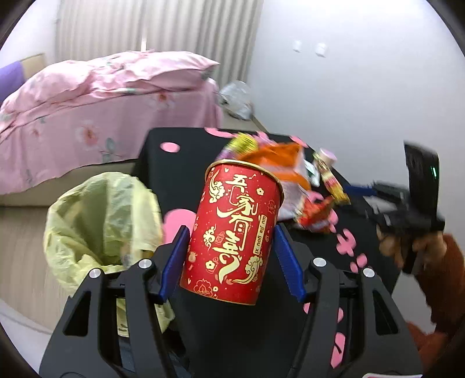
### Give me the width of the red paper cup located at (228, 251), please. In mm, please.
49 millimetres

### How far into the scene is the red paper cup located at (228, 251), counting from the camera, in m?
0.095 metres

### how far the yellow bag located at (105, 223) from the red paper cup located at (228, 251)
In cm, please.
27.0 centimetres

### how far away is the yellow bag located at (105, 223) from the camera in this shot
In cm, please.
25.2 centimetres

